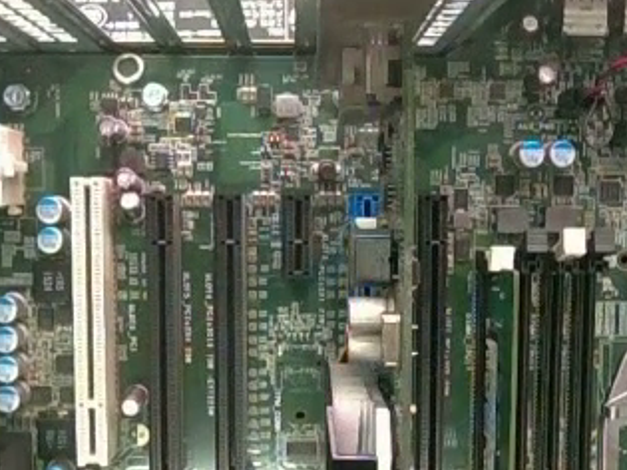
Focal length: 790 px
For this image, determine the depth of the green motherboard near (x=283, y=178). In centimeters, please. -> I'd estimate 24.3cm.
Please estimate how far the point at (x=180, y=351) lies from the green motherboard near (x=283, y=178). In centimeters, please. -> Somewhere around 6.2cm.
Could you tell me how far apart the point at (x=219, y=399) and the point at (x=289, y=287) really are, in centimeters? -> Just about 4.1cm.
